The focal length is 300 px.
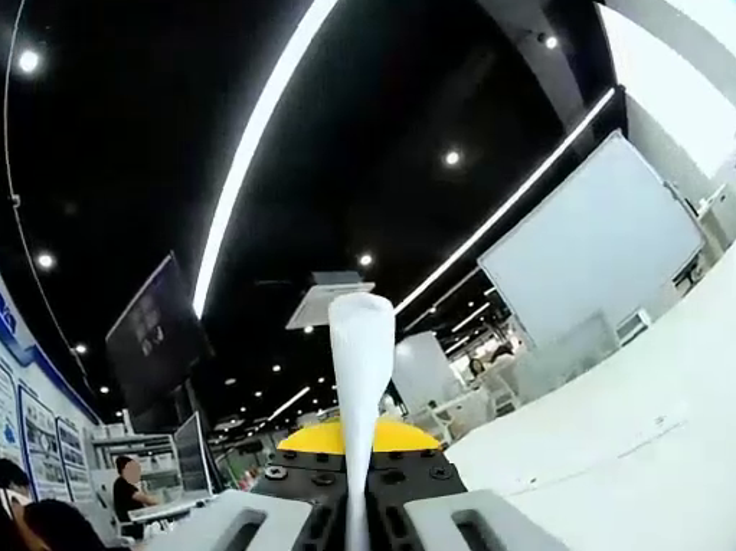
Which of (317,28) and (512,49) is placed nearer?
(317,28)

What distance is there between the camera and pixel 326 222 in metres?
3.098

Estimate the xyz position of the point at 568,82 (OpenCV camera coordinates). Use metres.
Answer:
(2.369, -2.280, 2.437)

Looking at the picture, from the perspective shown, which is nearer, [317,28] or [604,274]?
[604,274]

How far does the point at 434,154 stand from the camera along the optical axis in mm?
2925

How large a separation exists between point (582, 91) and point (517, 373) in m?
3.793

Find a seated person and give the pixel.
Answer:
[127, 486]

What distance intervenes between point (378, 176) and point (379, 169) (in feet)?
0.275

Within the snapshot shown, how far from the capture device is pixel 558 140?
327.2 centimetres

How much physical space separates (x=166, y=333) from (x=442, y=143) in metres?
2.926

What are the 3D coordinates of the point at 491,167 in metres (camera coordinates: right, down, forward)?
(1.527, -1.333, 3.353)

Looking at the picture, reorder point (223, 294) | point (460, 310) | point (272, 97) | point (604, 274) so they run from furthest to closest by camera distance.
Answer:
1. point (460, 310)
2. point (223, 294)
3. point (272, 97)
4. point (604, 274)

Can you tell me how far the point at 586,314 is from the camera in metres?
0.932

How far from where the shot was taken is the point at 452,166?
3144 millimetres

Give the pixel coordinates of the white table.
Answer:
(645, 466)

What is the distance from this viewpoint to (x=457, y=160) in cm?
309.0

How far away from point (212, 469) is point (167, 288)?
0.561 meters

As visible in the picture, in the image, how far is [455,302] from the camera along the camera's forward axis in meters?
5.469

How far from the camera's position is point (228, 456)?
449.0 cm

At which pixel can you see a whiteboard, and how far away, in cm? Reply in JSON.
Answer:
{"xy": [597, 243], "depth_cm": 92.6}
